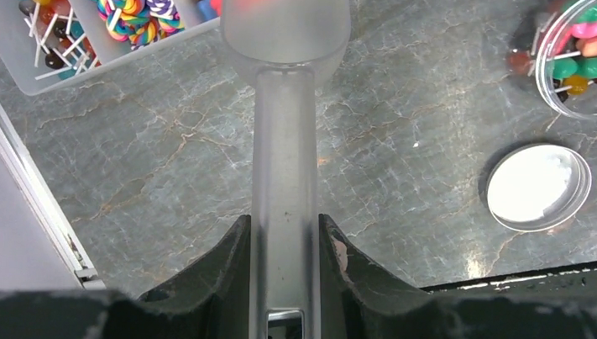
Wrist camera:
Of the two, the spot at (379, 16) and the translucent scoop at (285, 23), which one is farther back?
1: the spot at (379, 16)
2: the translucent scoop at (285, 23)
1: the spot at (379, 16)
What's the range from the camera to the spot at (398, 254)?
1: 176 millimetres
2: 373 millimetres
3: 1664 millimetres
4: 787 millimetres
2: 373 millimetres
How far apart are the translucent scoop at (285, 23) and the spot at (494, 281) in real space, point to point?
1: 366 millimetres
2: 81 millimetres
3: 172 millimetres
1: 366 millimetres
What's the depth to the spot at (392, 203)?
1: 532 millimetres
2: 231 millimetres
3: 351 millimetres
3: 351 millimetres
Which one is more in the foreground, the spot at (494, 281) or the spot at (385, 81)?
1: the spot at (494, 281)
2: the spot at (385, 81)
2: the spot at (385, 81)
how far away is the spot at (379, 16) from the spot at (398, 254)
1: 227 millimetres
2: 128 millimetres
1: 227 millimetres
